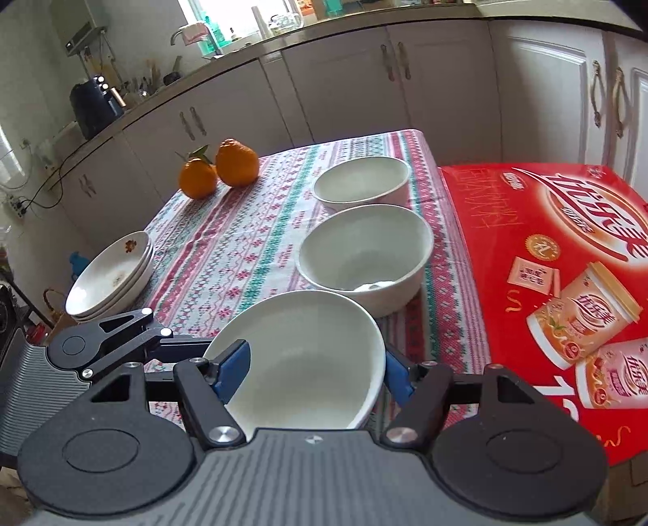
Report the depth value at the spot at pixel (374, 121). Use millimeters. 1018 millimeters.
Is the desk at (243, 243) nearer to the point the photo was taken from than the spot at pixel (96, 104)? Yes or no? yes
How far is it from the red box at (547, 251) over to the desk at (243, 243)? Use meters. They're about 0.368 meters apart.
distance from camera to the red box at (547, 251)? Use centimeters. The camera is 24.3 centimeters from the red box at (547, 251).
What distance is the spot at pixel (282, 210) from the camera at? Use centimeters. The camera is 42.8 centimeters from the spot at pixel (282, 210).
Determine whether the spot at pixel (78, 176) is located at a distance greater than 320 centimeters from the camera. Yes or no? no
